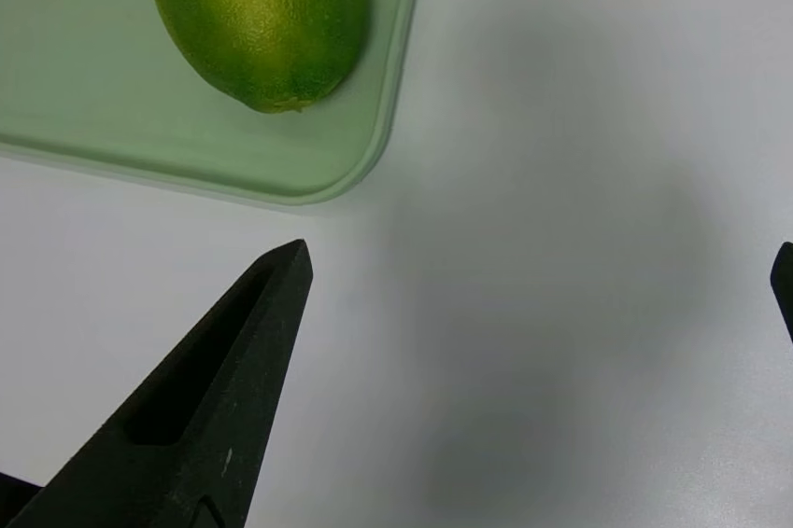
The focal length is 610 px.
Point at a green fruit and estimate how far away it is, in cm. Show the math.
Pixel: (263, 8)
Edges: (168, 31), (366, 31)
Span in the image = 366 − 168 = 198 px
Real span ≈ 6.1 cm
Distance from the camera = focal length × real span / span in the image = 610 × 6.1 / 198 = 18.8 cm
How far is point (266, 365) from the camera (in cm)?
9.6
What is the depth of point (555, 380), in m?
0.212
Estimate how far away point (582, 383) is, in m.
0.210
